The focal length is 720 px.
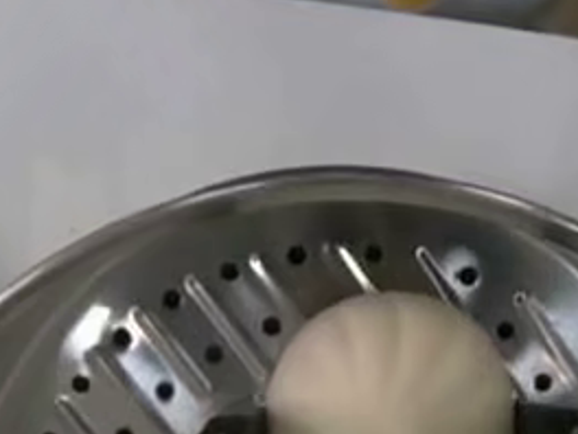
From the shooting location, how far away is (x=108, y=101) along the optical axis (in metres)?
0.413

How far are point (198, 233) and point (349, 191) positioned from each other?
7.7 cm

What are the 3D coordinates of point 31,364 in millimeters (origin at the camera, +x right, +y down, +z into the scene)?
(-90, 52, 263)

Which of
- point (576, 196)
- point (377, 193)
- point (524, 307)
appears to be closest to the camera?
point (377, 193)

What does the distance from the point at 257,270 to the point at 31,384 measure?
90mm

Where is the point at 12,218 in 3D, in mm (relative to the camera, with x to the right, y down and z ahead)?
(-151, 2, 419)

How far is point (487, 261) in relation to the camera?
25.9 cm

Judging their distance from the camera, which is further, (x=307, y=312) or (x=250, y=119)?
(x=250, y=119)

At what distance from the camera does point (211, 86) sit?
41.0 cm

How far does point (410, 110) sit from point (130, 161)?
15.8 centimetres

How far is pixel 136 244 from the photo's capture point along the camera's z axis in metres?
0.196

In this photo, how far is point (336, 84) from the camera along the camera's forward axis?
16.05 inches

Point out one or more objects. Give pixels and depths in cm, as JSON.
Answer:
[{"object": "tray", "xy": [141, 364], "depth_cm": 26.8}]

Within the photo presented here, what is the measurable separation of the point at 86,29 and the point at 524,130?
0.248 m

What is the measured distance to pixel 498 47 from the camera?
403 millimetres

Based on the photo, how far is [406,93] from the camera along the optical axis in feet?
1.333

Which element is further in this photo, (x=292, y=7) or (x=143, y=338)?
(x=292, y=7)

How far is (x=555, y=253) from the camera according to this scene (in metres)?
0.250
